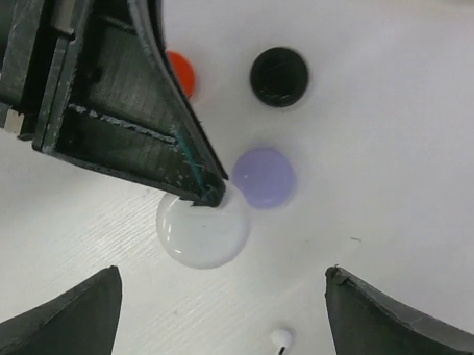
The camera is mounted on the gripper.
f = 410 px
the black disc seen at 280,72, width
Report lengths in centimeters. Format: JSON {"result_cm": 4.7}
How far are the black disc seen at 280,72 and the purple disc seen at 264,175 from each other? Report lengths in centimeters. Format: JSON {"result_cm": 8.5}
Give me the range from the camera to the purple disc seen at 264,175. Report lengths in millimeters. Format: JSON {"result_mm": 318}
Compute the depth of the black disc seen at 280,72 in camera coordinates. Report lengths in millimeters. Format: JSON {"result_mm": 325}
